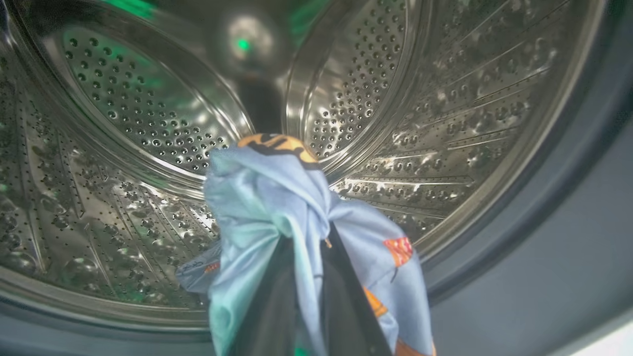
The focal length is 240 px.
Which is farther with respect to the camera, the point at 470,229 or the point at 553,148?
the point at 470,229

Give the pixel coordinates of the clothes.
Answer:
(266, 188)

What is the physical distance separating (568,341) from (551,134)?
0.349ft

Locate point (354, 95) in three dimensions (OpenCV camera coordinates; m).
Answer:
(0.063, -0.153, 0.388)

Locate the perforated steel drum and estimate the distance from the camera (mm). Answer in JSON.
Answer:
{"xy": [148, 124], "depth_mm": 340}

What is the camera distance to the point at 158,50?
28.5 centimetres

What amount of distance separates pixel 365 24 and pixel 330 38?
0.05 meters

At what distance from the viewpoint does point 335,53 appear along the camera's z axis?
1.112 ft

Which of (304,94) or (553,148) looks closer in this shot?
(553,148)

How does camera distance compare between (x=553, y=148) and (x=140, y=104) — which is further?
(x=140, y=104)

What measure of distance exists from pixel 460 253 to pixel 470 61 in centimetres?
24.3

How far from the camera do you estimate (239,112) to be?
351 mm

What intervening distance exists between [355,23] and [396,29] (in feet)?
0.22

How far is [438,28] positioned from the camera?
12.54 inches

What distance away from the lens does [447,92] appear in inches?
12.59

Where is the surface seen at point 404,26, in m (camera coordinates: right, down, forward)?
(0.128, -0.236, 0.342)

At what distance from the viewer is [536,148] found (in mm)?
136

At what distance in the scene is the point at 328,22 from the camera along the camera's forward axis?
308mm

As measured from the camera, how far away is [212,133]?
1.208 feet
